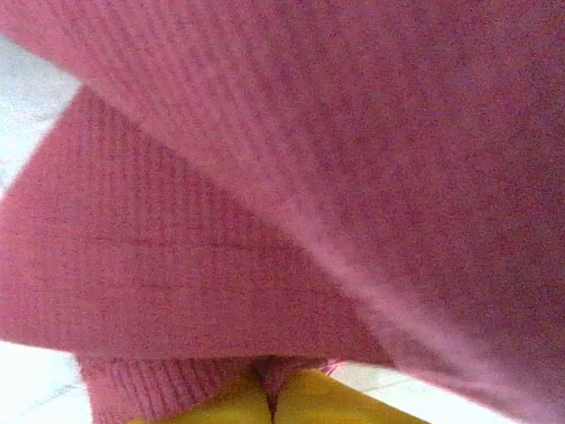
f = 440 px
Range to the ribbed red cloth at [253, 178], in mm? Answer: Around 64 millimeters
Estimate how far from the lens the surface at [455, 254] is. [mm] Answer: Around 61 millimeters
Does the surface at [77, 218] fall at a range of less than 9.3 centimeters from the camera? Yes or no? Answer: Yes
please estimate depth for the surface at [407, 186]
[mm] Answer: Around 60 millimeters
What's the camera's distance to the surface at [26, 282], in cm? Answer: Around 6.9 centimeters
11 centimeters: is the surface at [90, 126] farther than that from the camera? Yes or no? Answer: No
